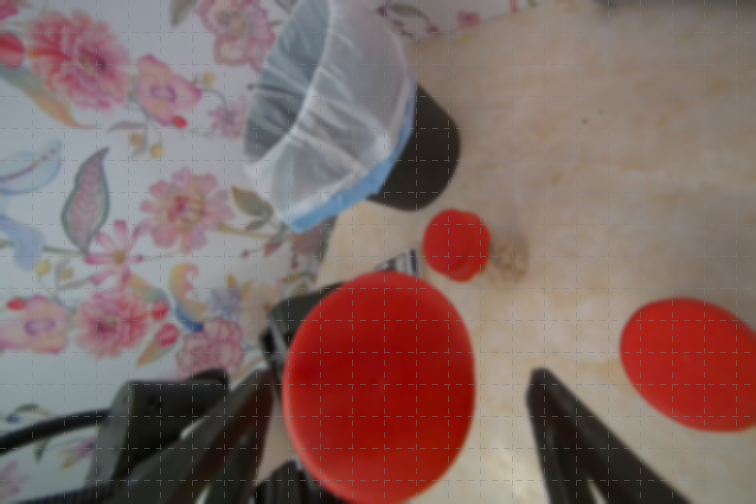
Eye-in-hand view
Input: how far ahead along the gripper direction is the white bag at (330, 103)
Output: roughly 10.8 inches
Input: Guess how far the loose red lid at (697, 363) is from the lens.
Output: roughly 7.0 inches
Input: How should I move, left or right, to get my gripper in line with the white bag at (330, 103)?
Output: left
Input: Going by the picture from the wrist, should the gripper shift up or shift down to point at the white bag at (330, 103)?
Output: up
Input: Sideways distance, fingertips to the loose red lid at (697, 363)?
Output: right 6.6 inches
